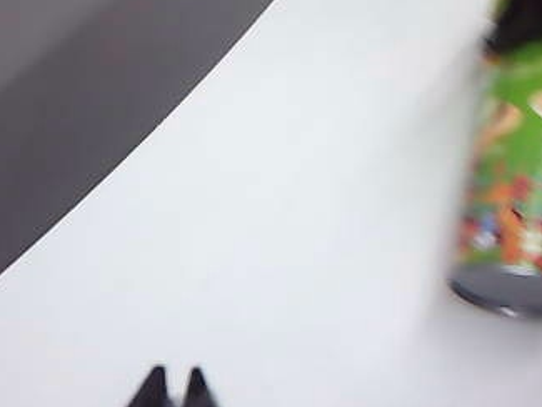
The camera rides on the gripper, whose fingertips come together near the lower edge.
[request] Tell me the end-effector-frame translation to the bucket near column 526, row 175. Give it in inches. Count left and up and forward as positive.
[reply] [-6, -6, 11]
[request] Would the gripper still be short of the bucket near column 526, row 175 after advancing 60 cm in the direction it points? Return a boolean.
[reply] False
